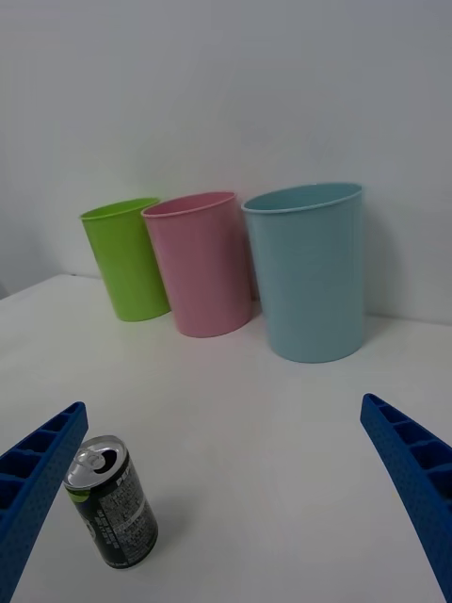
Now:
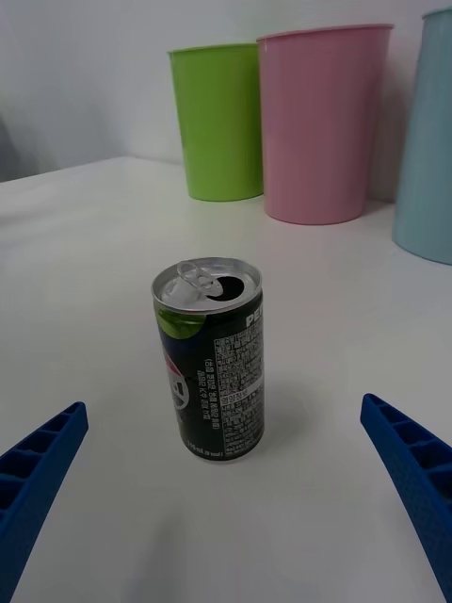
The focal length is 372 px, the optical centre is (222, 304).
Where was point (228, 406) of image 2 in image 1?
[120, 533]
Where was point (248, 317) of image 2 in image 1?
[117, 480]
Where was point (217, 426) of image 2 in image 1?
[117, 546]
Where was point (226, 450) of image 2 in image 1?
[128, 560]
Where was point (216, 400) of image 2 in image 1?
[111, 531]
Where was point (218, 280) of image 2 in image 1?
[102, 454]
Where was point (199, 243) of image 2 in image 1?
[121, 370]
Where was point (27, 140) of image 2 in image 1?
out of view
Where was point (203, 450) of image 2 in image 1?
[114, 563]
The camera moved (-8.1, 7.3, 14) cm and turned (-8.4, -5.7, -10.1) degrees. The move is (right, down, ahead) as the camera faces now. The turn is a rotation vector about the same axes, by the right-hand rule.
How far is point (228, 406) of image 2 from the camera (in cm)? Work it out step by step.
Match in image 1: (120, 533)
Lens distortion: small
With the camera's turn undone = (120, 533) rotated by (8.4, 5.7, 10.1) degrees = (134, 443)
Shift in x = 134 - 228 = -94 px
Pixels from centre = 134 - 222 = -88 px
Depth = (focal length × move right - pixels from centre × move ahead) / shift = (372 × (-8.1) - (-88) × 14) / (-94) = (-3013.2 - (-1232)) / (-94) = -1781.2 / (-94) = 18.9 cm
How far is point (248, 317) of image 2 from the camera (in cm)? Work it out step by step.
Match in image 1: (117, 480)
Lens distortion: small
With the camera's turn undone = (117, 480) rotated by (8.4, 5.7, 10.1) degrees = (138, 398)
Shift in x = 138 - 248 = -110 px
Pixels from centre = 138 - 222 = -84 px
Depth = (focal length × move right - pixels from centre × move ahead) / shift = (372 × (-8.1) - (-84) × 14) / (-110) = (-3013.2 - (-1176)) / (-110) = -1837.2 / (-110) = 16.7 cm
